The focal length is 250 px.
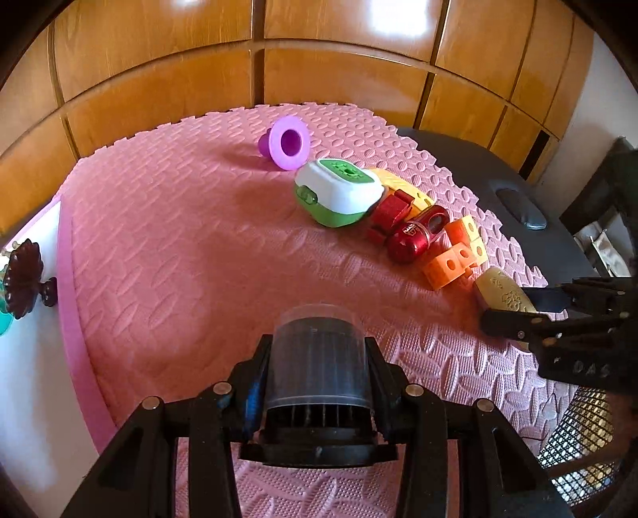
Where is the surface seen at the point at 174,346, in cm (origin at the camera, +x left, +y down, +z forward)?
(8.2, 3.9, 12.0)

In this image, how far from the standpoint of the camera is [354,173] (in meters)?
0.16

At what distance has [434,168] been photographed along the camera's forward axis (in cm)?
28.1

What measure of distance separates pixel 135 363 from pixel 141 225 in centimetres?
12.3

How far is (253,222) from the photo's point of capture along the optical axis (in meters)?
0.18

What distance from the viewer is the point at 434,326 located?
145 mm

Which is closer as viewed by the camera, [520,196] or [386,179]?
[386,179]

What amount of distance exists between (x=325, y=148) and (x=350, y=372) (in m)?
0.27

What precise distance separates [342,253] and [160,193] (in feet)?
0.61

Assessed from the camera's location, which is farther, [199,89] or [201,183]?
[199,89]

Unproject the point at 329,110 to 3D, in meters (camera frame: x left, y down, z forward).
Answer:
(-0.022, -0.299, 0.364)

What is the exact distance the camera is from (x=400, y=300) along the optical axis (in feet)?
0.51

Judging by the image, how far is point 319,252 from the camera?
0.17 m

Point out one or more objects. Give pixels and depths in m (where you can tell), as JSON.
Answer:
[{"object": "clear cover", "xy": [319, 350]}, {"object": "pink-edged white board", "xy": [36, 358]}, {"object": "pink foam mat", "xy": [179, 246], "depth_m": 0.161}]

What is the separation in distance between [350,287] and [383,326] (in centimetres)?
3.3

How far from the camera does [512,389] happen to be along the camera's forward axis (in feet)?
0.39

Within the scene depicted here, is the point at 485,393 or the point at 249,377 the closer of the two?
the point at 249,377

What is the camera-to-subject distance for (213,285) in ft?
0.48
